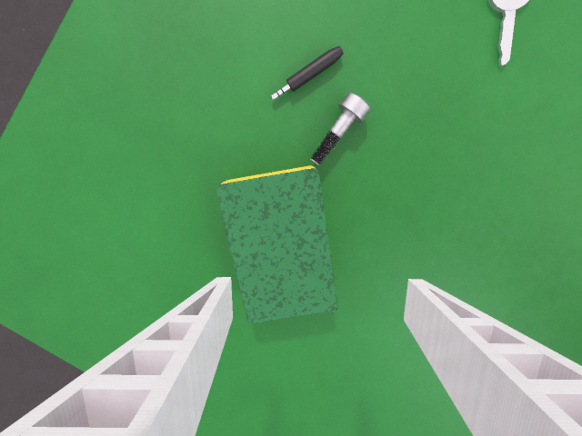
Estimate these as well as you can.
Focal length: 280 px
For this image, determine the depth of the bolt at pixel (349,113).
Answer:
17.9 centimetres
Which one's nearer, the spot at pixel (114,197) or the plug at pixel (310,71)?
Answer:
the plug at pixel (310,71)
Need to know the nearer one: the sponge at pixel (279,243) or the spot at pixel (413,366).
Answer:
the sponge at pixel (279,243)
